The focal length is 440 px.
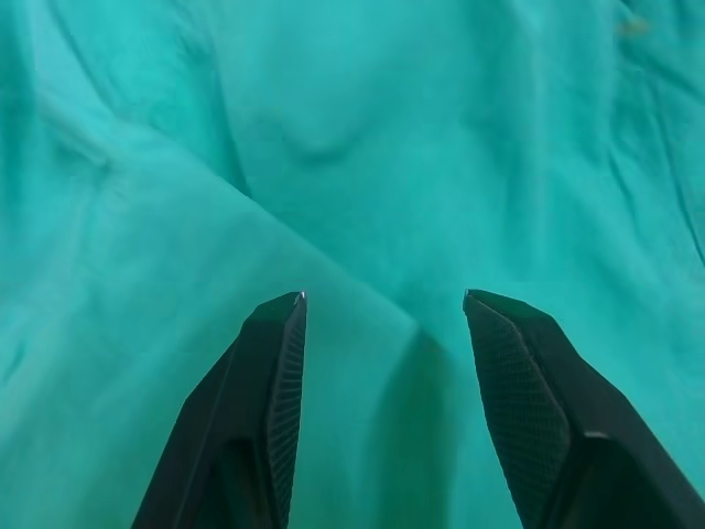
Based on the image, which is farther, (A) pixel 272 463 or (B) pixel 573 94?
(B) pixel 573 94

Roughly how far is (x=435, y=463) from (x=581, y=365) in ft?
0.16

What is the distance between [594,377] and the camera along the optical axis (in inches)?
2.63

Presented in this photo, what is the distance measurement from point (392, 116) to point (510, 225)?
47 millimetres

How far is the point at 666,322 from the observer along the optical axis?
0.12 meters

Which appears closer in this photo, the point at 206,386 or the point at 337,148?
the point at 206,386

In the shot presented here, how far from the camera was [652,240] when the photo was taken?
12.7cm

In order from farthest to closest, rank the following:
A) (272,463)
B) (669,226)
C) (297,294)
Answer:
(669,226) → (297,294) → (272,463)

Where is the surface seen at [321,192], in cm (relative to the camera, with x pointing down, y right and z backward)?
(-2.1, -0.9, -12.1)

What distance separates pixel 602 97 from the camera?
135 mm

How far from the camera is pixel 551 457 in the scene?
6.4cm

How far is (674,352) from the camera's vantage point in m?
0.12

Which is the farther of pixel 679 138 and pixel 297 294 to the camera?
pixel 679 138

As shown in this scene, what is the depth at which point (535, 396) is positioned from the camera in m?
0.07

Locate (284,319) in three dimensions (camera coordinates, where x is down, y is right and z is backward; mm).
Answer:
(10, -13, -81)

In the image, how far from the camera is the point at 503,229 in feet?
0.42

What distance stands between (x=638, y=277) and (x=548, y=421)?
8.1 cm

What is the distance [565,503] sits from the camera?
64 mm

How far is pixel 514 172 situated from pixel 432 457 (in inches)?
3.27

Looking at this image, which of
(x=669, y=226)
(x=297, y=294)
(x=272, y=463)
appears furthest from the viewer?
(x=669, y=226)

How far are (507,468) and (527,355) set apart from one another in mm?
25

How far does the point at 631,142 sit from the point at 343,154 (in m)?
0.09

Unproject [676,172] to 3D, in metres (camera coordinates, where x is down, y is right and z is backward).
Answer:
(-0.029, 0.100, -0.131)
